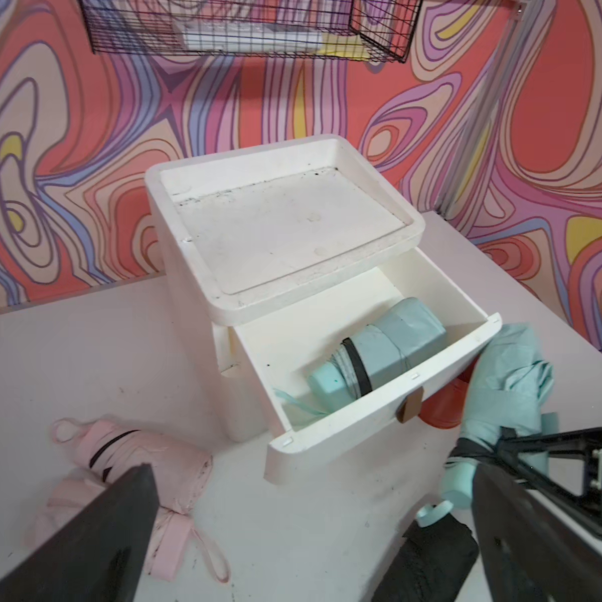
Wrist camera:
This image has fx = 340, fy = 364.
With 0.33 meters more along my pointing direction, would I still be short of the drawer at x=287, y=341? nope
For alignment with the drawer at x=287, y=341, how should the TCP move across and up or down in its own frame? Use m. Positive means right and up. (-0.026, -0.120)
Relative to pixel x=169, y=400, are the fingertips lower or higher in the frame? lower
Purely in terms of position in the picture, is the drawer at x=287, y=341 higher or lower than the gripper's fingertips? higher
